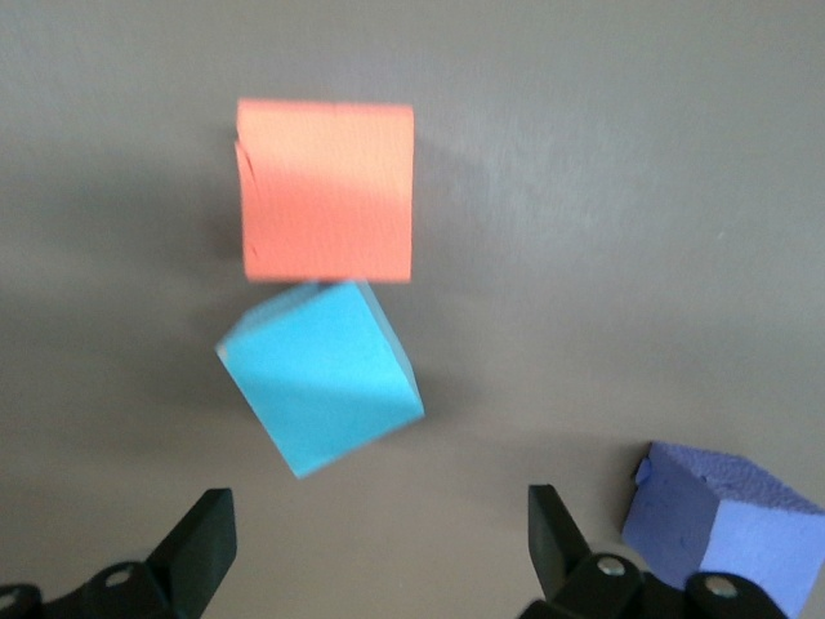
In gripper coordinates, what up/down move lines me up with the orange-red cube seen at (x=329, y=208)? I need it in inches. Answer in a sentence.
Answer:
The TCP, moving up or down in gripper coordinates to center on the orange-red cube seen at (x=329, y=208), needs to go 3.7 in up.
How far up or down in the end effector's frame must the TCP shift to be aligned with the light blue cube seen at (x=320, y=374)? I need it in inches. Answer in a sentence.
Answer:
The up/down move of the end effector in its own frame that lines it up with the light blue cube seen at (x=320, y=374) is 1.3 in up.
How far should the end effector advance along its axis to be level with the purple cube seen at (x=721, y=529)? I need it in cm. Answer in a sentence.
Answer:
The forward distance from the fingertips along the gripper's axis to the purple cube seen at (x=721, y=529) is 5.1 cm.
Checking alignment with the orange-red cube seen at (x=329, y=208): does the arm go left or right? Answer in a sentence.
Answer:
Relative to my fingers, the orange-red cube seen at (x=329, y=208) is on my left.
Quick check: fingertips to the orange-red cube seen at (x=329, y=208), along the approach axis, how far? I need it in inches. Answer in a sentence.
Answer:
In the gripper's forward direction, the gap from the tips to the orange-red cube seen at (x=329, y=208) measures 0.9 in.
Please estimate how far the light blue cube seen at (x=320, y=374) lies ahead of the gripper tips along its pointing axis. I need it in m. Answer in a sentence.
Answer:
The light blue cube seen at (x=320, y=374) lies ahead of the gripper tips, along the gripper axis, by 0.031 m.
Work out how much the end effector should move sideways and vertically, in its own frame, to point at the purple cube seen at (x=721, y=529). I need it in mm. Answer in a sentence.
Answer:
To center the purple cube seen at (x=721, y=529) on the tool axis, the gripper moves 148 mm to the right and 44 mm down.
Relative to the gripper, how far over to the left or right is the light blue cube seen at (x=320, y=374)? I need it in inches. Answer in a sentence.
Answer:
Relative to the jaws, the side-to-side position of the light blue cube seen at (x=320, y=374) is 1.0 in to the left.
